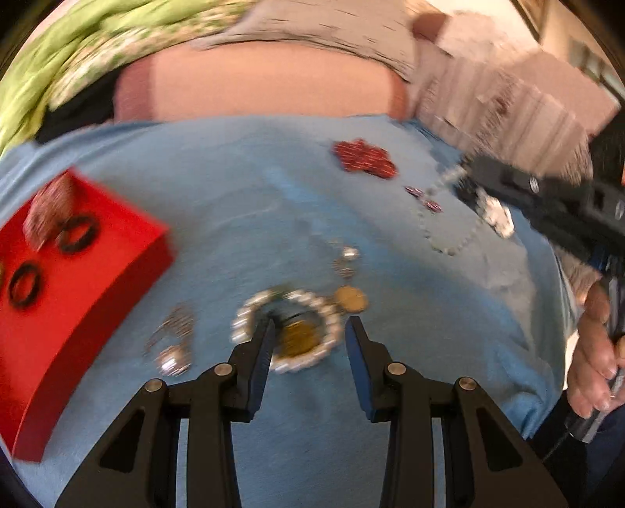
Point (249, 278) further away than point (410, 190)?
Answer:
nope
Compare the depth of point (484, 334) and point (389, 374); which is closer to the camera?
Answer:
point (389, 374)
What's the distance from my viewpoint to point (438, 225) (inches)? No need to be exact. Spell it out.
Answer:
twelve inches
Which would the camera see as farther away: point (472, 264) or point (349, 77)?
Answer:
point (349, 77)
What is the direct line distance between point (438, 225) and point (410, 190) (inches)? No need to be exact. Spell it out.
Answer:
three inches
